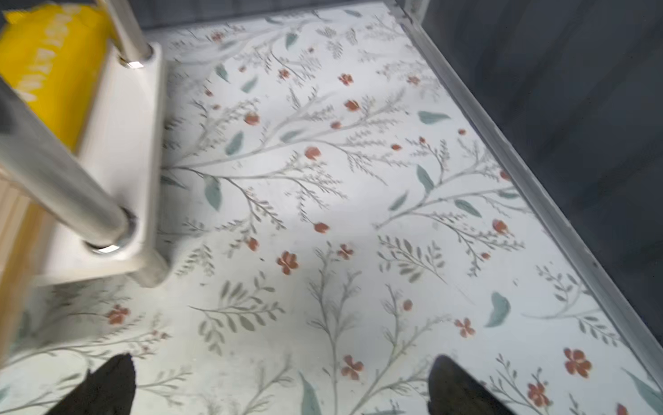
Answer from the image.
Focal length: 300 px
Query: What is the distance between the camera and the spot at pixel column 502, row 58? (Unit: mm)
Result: 363 millimeters
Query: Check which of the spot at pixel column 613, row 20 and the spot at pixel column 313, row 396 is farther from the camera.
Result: The spot at pixel column 613, row 20
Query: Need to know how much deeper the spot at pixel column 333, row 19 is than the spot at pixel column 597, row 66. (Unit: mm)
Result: 122 millimeters
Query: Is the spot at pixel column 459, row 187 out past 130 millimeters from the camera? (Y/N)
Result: Y
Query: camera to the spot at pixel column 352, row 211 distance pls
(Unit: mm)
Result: 262 millimeters
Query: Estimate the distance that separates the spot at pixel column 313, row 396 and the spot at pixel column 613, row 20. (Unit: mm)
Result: 336 millimeters
